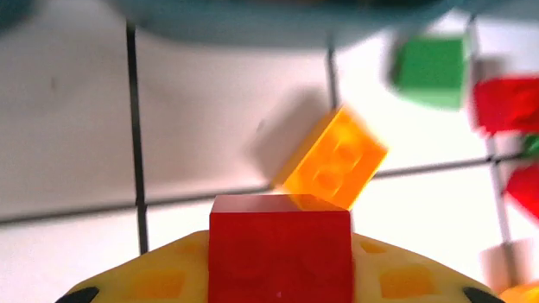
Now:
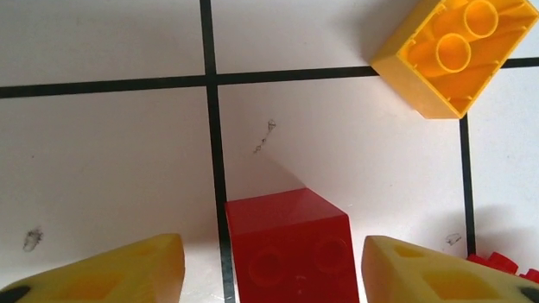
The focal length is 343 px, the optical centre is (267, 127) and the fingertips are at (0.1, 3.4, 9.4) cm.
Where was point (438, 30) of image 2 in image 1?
[319, 158]
